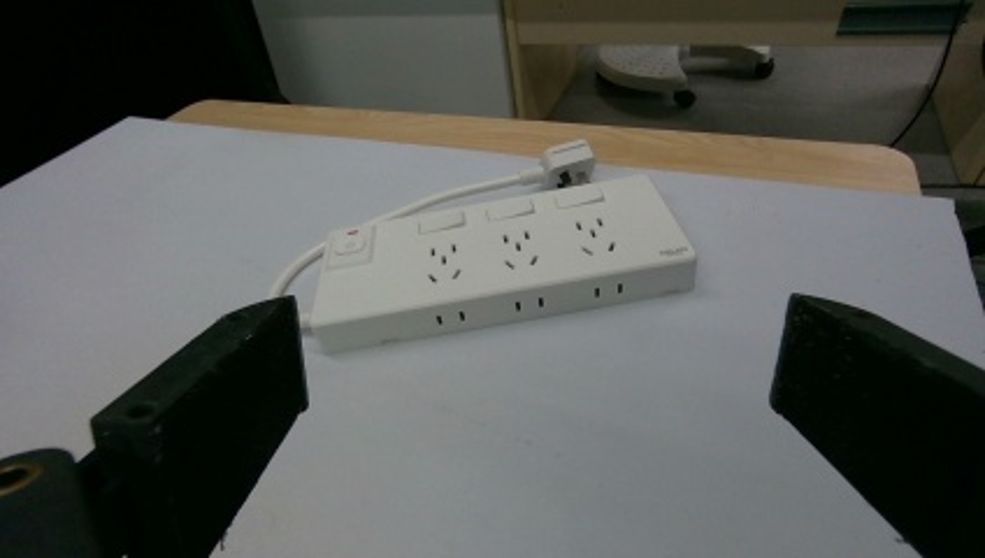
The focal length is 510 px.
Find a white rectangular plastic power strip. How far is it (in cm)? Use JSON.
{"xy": [509, 273], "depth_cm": 27.9}
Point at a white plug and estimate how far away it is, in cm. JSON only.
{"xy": [568, 159], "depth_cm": 34.2}
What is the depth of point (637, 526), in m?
0.198
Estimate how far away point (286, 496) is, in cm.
22.9
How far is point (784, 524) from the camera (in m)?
0.191
